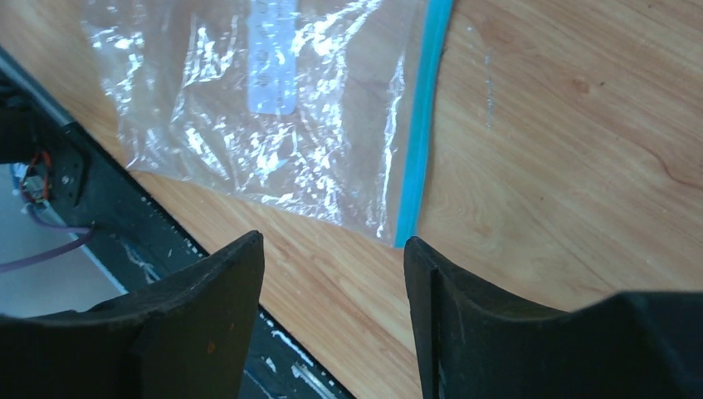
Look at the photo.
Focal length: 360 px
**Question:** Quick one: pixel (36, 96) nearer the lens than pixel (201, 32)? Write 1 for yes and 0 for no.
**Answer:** 0

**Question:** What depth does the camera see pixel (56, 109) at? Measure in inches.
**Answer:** I'd estimate 15.0 in.

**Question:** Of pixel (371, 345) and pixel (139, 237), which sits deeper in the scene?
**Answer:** That's pixel (139, 237).

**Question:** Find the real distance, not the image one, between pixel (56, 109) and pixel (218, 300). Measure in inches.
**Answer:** It's about 16.6 in.

